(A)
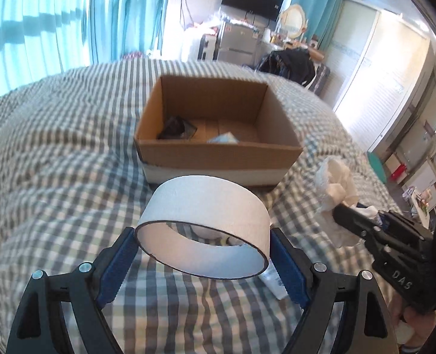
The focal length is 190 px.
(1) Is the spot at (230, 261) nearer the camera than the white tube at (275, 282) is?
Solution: yep
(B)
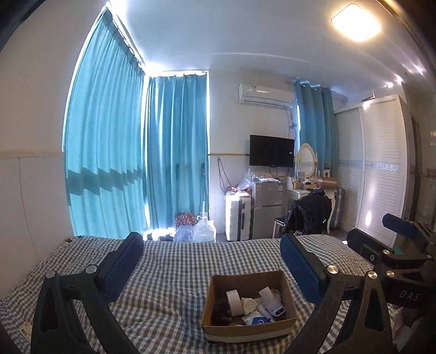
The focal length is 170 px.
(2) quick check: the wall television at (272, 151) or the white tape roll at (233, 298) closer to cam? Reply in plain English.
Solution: Out of the wall television at (272, 151) and the white tape roll at (233, 298), closest to the camera is the white tape roll.
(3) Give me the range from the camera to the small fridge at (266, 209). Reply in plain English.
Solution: Relative to the camera, the small fridge at (266, 209) sits at a depth of 2063 millimetres.
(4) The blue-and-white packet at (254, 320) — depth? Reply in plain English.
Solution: The blue-and-white packet at (254, 320) is at a depth of 336 millimetres.
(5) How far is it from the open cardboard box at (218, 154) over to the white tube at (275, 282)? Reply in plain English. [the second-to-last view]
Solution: Going straight from the open cardboard box at (218, 154) to the white tube at (275, 282) covers 165 millimetres.
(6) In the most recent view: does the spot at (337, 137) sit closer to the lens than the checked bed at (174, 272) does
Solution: nope
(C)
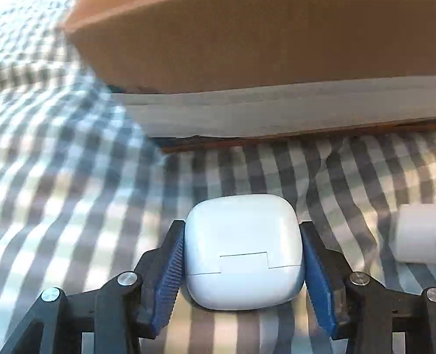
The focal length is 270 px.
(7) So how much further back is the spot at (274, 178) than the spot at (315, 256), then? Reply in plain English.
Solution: With the spot at (315, 256) set to zero depth, the spot at (274, 178) sits at 63 millimetres.
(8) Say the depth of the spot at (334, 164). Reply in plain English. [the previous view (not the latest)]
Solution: The estimated depth of the spot at (334, 164) from the camera is 2370 millimetres.
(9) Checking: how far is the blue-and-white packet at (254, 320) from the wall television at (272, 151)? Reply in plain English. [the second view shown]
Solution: The Euclidean distance from the blue-and-white packet at (254, 320) to the wall television at (272, 151) measures 2275 millimetres.
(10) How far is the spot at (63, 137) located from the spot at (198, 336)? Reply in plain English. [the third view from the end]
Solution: Going straight from the spot at (63, 137) to the spot at (198, 336) covers 362 millimetres.
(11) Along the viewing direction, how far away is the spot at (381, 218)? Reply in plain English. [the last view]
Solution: The depth of the spot at (381, 218) is 132 millimetres.
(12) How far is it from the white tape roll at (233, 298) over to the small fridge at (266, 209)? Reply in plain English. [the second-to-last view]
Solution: From the white tape roll at (233, 298) to the small fridge at (266, 209) it is 1801 millimetres.
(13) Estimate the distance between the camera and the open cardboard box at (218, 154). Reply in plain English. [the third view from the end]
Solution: The open cardboard box at (218, 154) is at a depth of 223 millimetres.
